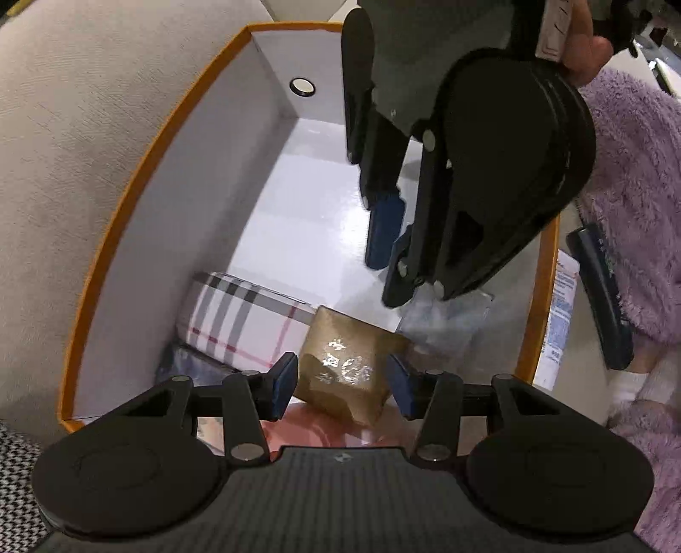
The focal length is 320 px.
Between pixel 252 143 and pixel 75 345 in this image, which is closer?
pixel 75 345

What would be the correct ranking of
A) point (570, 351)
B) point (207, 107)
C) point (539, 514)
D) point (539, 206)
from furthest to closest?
point (570, 351) > point (207, 107) > point (539, 206) > point (539, 514)

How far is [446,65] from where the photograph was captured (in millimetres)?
64

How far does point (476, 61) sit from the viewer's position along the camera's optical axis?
0.184 ft

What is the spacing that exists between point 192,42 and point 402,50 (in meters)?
0.248

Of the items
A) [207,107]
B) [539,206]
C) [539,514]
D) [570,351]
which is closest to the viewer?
[539,514]

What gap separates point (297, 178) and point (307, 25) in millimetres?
123

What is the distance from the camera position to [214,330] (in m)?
0.210

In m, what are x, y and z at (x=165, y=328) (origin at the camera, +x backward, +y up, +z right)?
(-0.205, -0.032, -0.127)

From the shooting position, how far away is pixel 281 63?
0.195 meters

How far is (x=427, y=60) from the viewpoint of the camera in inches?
2.73

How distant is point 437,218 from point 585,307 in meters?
0.199

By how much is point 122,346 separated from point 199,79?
174 mm

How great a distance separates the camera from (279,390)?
0.372 feet

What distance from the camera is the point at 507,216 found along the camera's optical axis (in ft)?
0.213

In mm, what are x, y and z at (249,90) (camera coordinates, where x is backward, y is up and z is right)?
(-196, 141, -68)

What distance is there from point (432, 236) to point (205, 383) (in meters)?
0.180

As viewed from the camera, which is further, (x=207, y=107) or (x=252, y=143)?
(x=252, y=143)

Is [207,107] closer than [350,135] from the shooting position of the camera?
No

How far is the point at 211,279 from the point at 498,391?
0.657 ft

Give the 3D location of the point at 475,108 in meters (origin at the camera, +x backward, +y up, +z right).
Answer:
(-0.064, 0.042, 0.032)

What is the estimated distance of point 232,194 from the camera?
0.231 metres

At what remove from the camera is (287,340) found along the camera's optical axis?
202mm
